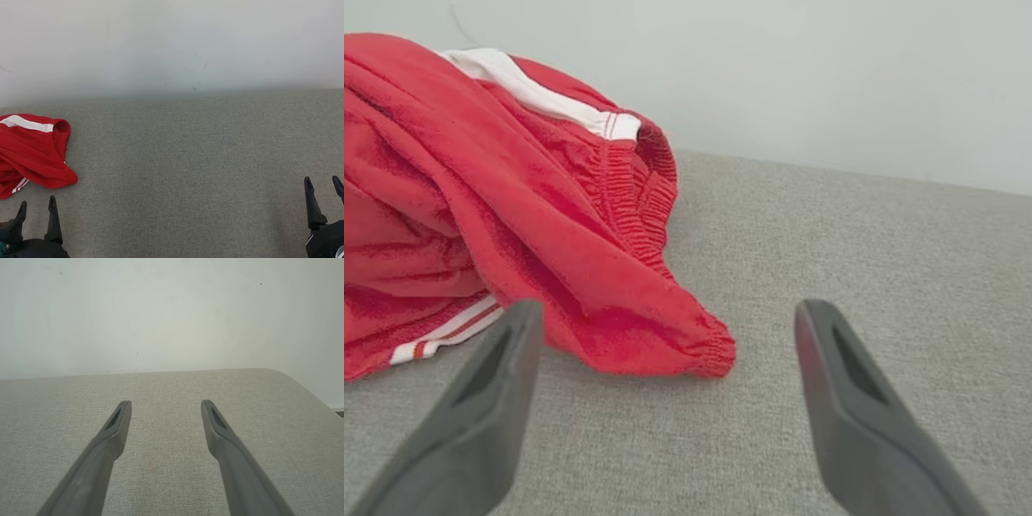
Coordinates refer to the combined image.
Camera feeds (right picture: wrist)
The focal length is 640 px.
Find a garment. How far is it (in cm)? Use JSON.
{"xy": [417, 206], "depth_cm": 21.2}
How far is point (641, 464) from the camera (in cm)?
21.8
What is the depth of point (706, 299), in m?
0.285
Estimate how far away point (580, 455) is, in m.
0.220
